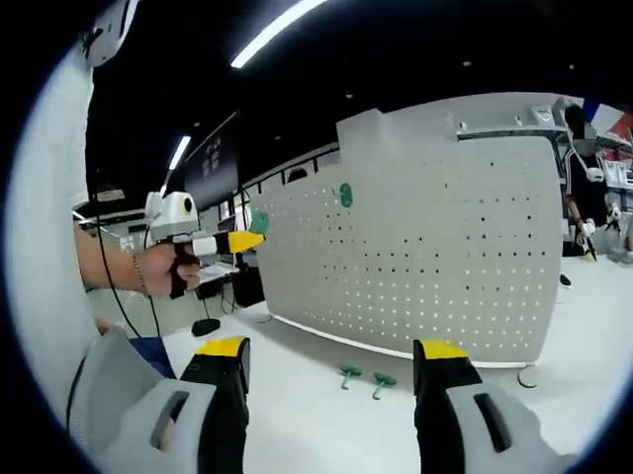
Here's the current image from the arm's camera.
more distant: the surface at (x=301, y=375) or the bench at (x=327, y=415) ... The surface at (x=301, y=375).
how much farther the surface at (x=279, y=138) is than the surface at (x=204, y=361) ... 130 inches.
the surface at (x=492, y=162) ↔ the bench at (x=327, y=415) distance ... 17 inches.
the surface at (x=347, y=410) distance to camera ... 9 inches.
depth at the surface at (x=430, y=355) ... 3 inches.
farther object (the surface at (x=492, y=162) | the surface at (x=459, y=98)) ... The surface at (x=459, y=98).
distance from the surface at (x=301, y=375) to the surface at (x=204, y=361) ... 13 inches.
